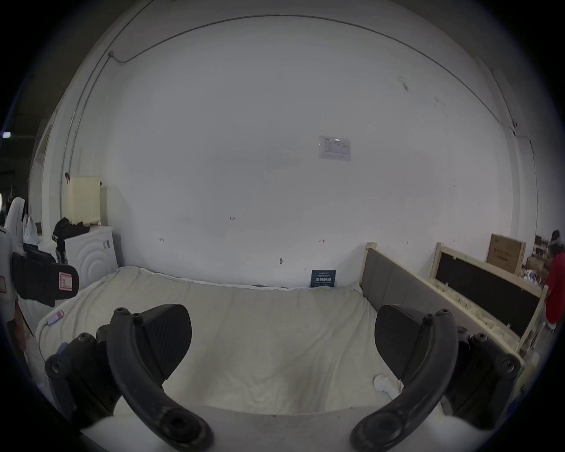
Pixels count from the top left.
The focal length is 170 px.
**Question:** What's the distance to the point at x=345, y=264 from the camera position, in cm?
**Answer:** 113.5cm

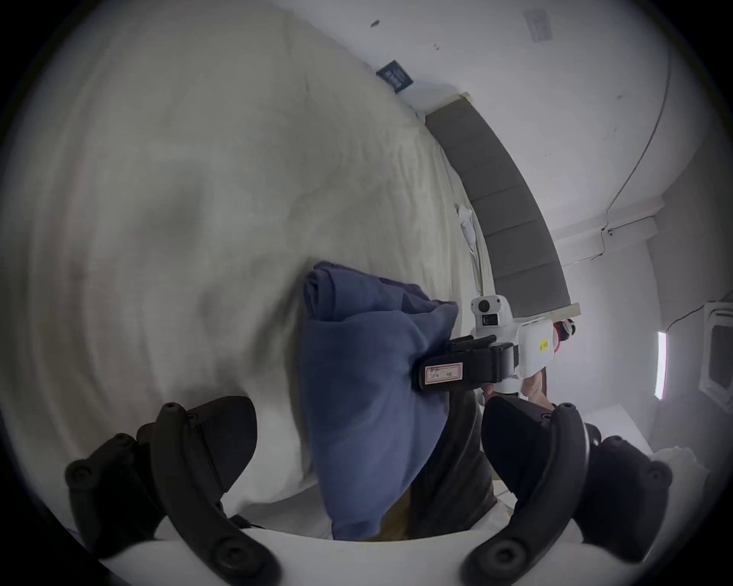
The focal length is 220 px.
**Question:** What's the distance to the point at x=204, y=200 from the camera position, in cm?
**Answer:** 7.7cm

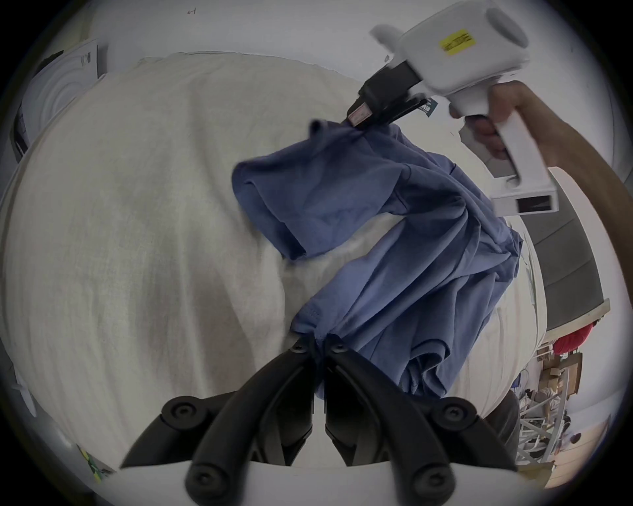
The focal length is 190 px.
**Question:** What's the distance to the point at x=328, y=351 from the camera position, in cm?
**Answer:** 8.5cm

